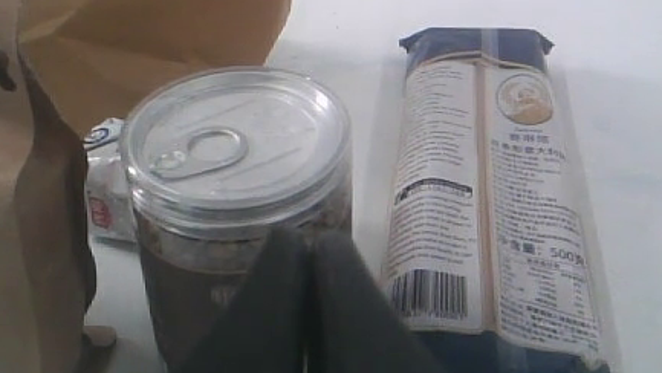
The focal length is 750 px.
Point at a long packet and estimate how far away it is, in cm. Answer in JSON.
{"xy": [486, 269], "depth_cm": 32.2}
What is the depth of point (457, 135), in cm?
40.3
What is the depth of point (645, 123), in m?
0.46
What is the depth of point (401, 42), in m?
0.53
